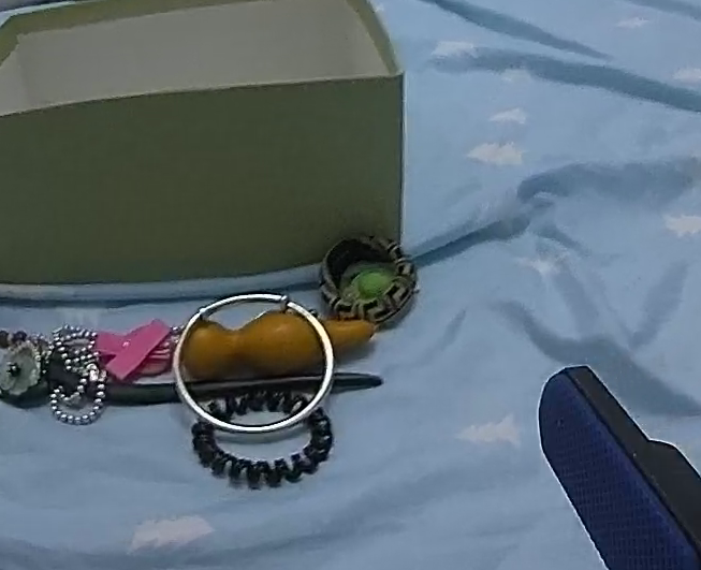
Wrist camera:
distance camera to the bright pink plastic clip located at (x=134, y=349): 292 mm
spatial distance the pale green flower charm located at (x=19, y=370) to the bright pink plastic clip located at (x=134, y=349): 56 mm
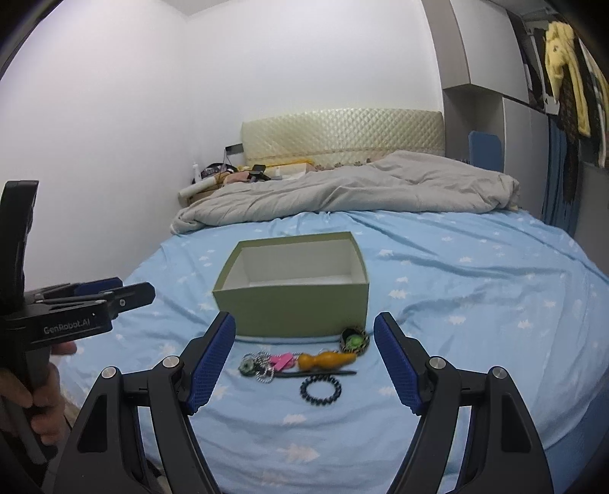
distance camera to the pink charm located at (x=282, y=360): 326 mm
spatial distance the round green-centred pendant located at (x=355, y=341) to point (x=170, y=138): 1825 mm
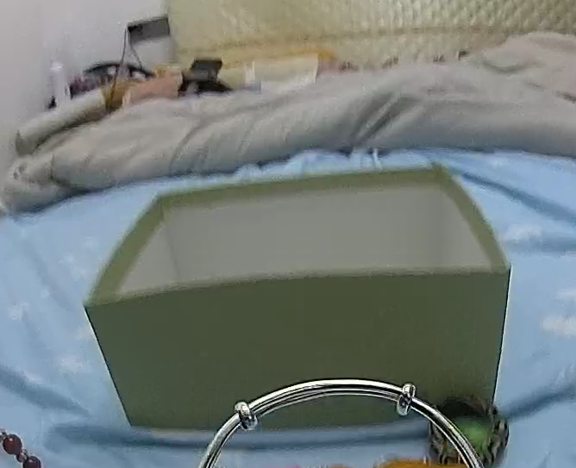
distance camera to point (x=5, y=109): 1544 mm
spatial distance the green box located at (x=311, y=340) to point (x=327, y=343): 9 mm
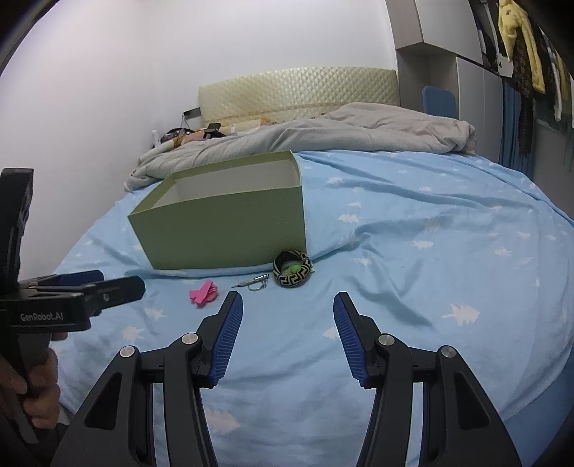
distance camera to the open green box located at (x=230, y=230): 269 mm
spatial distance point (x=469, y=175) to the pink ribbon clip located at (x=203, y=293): 755 mm
